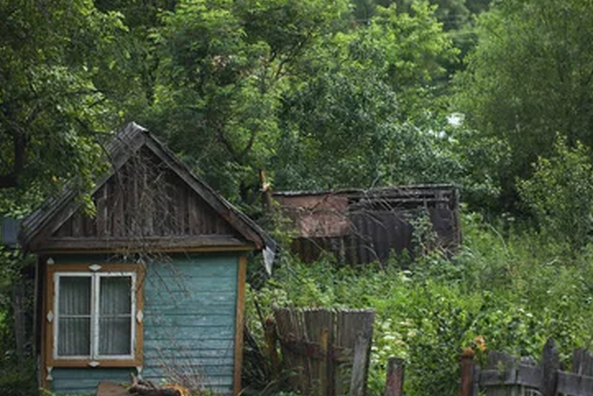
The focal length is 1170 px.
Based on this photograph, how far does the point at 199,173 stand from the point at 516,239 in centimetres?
844

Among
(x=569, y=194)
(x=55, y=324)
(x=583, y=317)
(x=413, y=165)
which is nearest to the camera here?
(x=583, y=317)

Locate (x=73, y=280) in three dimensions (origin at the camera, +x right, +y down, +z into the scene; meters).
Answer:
(-3.59, 1.32, 18.74)

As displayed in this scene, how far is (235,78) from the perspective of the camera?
25.7m

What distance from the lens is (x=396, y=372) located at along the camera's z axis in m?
11.8

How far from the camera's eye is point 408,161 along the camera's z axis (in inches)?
1186

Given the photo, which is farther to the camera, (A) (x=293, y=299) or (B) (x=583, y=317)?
(A) (x=293, y=299)

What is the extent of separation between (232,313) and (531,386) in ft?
33.9

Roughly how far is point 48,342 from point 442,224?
35.3 feet

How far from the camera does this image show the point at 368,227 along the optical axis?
86.3 feet

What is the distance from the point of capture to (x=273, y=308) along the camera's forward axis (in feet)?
60.1

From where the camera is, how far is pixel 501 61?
4380 centimetres

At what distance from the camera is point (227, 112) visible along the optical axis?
25341 millimetres

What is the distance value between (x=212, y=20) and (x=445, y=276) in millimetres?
7791

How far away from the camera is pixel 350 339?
1434cm

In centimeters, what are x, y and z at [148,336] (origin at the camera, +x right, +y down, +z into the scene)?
(-239, 223, 1883)

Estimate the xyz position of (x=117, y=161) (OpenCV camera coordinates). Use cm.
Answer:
(-282, -57, 1836)

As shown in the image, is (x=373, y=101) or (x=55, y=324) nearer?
(x=55, y=324)

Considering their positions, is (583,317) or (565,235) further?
(565,235)

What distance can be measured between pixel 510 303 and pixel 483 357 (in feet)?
16.4

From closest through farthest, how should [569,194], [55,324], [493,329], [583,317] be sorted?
1. [493,329]
2. [583,317]
3. [55,324]
4. [569,194]

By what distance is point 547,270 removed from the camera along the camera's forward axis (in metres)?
20.6

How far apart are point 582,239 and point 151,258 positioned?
424 inches
